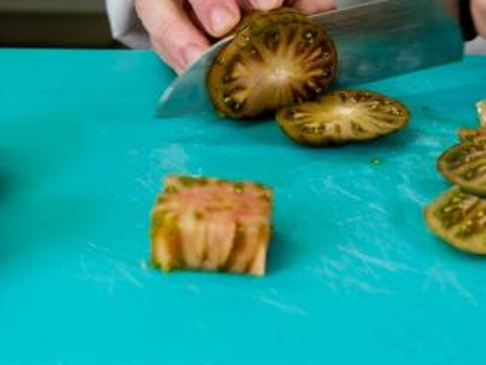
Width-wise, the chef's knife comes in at 4.7 cm.
